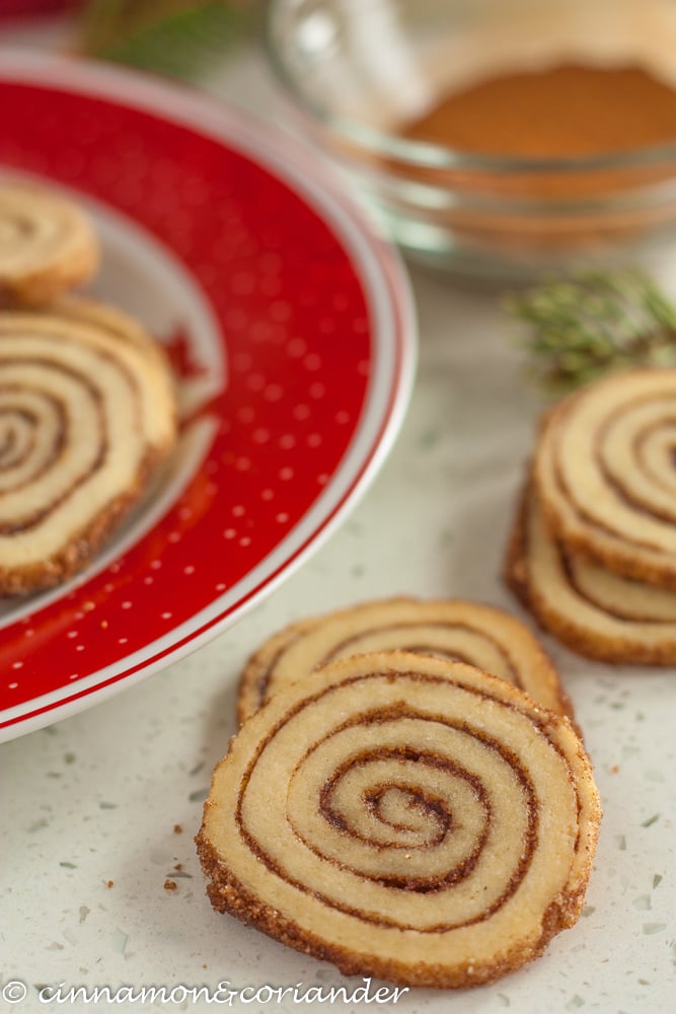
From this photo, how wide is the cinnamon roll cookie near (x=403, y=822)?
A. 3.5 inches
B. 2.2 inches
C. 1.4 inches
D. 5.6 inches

B

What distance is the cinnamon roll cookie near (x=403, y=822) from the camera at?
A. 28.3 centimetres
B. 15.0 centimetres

A

